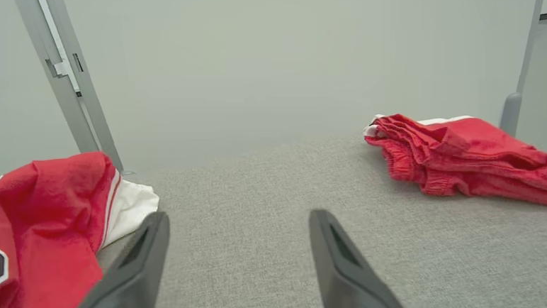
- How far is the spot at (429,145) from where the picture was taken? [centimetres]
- Approximately 31.7 centimetres.
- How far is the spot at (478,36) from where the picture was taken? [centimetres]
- Approximately 85.3 centimetres.
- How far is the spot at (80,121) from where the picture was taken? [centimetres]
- Approximately 70.8 centimetres.
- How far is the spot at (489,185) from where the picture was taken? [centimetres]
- Approximately 32.3 centimetres.
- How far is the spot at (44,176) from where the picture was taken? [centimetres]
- Approximately 24.3 centimetres.
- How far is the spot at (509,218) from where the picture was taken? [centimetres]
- Approximately 30.4 centimetres.
